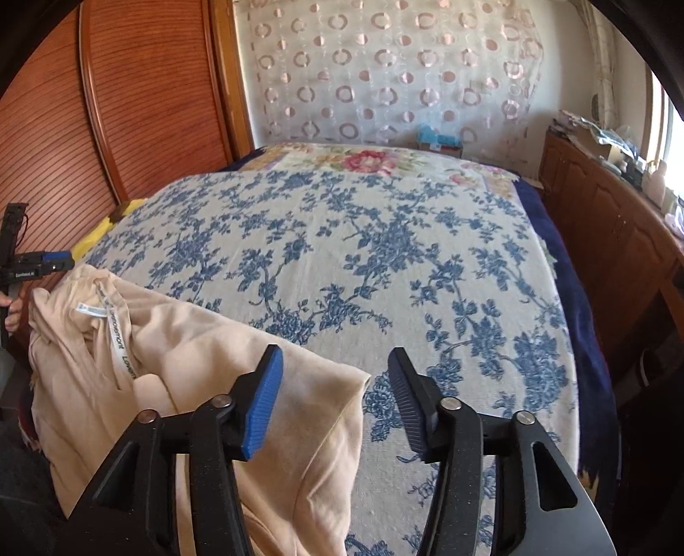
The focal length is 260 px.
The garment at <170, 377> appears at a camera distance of 12.0 centimeters.
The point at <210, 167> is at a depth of 113.2 centimeters.
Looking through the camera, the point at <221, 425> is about 6.5 centimeters away.
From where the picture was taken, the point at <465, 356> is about 15.2 centimeters away.
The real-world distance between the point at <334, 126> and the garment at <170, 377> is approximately 212.6 centimeters.
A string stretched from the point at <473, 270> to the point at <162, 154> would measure 117.1 centimeters.
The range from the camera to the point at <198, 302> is 20.2 centimeters.
